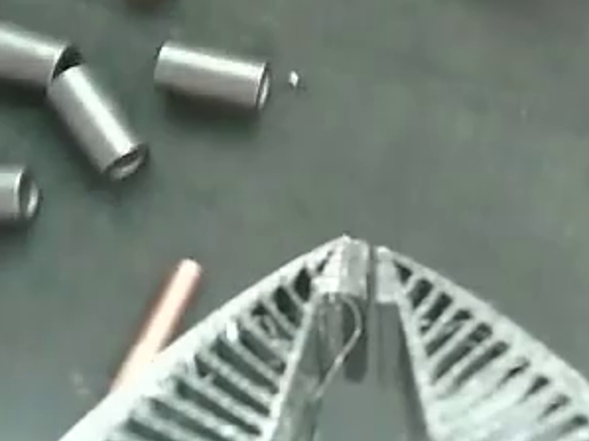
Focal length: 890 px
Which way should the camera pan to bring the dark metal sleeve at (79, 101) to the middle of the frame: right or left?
left
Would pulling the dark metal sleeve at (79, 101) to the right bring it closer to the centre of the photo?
yes
